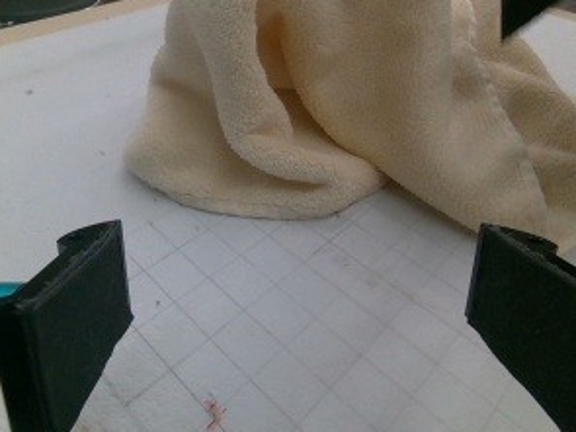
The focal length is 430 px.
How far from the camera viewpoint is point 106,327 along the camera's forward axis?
0.284 ft

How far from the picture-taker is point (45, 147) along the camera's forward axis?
251 millimetres

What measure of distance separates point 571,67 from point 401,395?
37.6 cm

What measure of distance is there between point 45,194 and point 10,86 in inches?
5.38

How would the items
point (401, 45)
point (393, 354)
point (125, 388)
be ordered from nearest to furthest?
point (125, 388)
point (393, 354)
point (401, 45)

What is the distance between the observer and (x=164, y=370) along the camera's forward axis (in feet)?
0.524

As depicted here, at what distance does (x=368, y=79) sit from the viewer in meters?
0.226

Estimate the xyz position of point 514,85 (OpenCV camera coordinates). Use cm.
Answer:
(13.4, -7.8, 26.3)

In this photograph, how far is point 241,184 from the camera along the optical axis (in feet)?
0.749

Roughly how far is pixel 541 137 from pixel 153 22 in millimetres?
348

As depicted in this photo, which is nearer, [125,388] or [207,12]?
[125,388]

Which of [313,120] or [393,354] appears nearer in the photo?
[393,354]

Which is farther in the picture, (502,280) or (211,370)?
(211,370)

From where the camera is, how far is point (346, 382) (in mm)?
165

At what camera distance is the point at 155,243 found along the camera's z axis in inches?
8.08

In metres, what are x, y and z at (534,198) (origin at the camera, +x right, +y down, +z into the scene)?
(0.124, -0.009, 0.224)

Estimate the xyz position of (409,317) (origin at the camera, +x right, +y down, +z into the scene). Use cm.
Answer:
(5.3, 4.5, 19.0)

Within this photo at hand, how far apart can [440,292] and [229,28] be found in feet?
0.498

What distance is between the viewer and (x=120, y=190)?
0.230m

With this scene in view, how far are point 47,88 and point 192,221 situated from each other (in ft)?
0.595

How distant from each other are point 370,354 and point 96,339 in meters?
0.121

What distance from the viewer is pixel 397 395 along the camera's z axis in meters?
0.163

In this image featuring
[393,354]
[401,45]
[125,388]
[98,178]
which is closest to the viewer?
[125,388]
